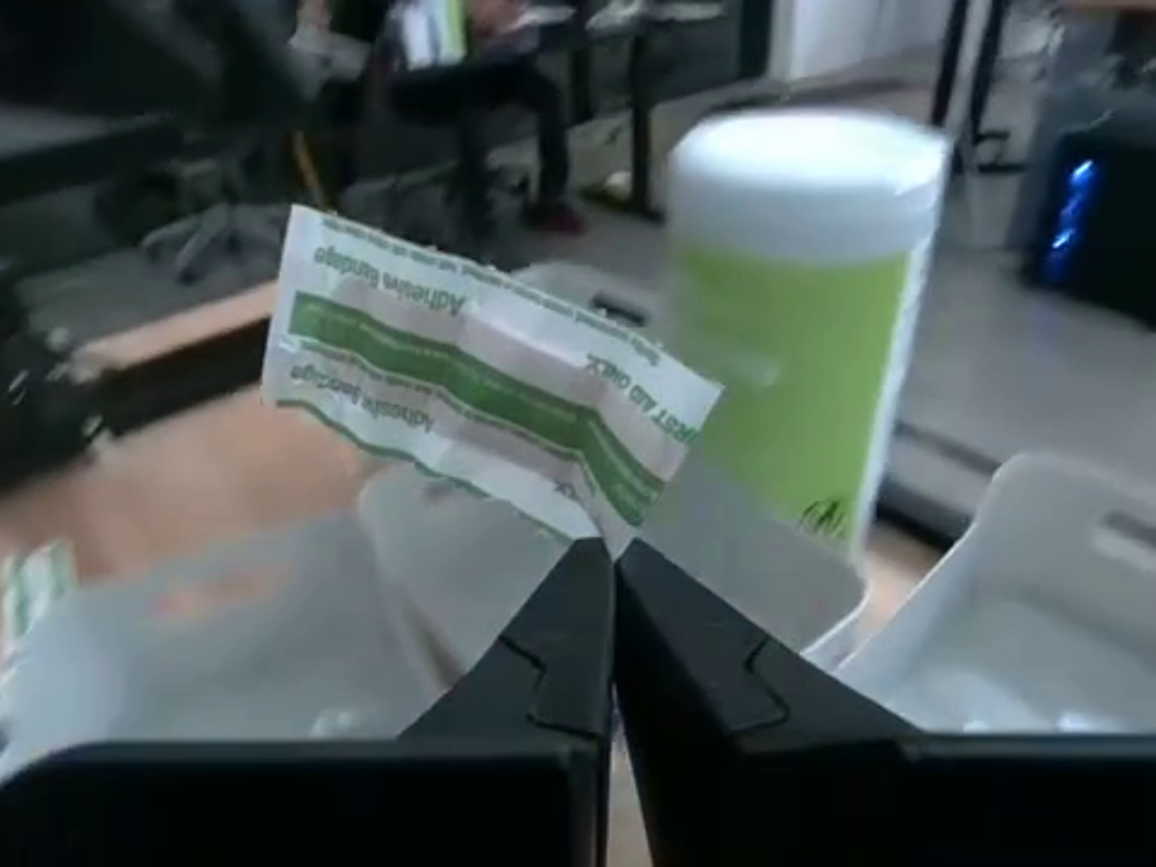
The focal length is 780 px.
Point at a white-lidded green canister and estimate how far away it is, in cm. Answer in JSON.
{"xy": [805, 184], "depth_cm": 27.8}
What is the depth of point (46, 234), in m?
3.100
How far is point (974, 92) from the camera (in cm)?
309.0
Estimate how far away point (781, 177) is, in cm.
28.3
